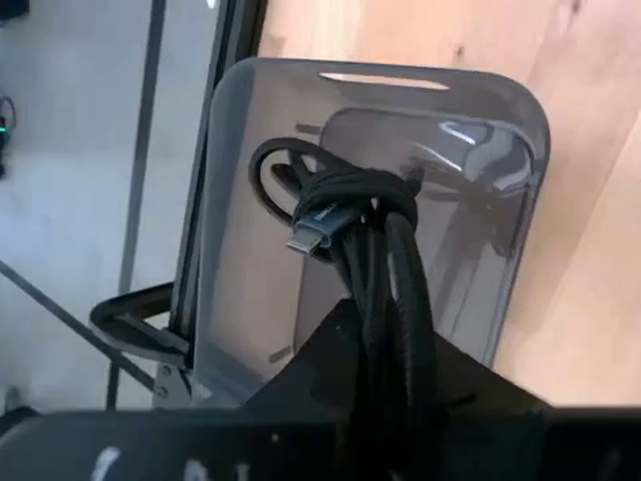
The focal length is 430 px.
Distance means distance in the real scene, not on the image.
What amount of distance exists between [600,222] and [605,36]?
0.264 ft

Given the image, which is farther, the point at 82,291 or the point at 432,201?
the point at 82,291

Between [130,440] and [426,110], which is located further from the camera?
[426,110]

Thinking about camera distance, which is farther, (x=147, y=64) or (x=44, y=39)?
(x=44, y=39)

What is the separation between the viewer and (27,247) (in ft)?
6.498

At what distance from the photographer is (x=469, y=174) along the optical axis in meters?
0.220

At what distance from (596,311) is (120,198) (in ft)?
5.360

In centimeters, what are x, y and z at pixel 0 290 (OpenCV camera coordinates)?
(-162.2, 25.5, 223.0)

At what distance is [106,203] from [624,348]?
5.649 feet

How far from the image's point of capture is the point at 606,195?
18.9 centimetres

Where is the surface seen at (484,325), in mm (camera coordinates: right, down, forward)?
(87, 45, 225)

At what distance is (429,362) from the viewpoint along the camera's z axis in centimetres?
7.0

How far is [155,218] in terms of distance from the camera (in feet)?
4.917

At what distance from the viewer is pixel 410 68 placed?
0.218 metres

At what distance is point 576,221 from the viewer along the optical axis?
19.6cm

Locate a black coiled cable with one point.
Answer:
(351, 219)

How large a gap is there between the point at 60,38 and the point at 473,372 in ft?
6.588

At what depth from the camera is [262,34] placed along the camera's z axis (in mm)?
272
